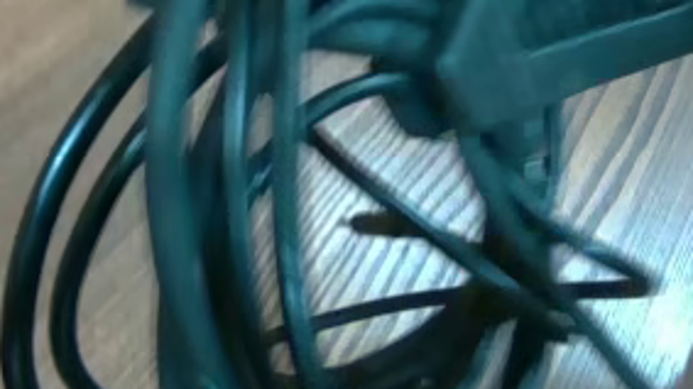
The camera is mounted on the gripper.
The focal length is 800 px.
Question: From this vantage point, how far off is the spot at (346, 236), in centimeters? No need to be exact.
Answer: 36 cm

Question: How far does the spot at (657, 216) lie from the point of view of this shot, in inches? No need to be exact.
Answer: 17 in

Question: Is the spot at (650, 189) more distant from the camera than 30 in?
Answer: No

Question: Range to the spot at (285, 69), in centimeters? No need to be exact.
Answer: 10 cm

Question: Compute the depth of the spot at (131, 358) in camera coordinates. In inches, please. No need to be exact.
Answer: 12 in

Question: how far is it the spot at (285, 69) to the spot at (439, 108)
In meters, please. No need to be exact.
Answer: 0.03 m

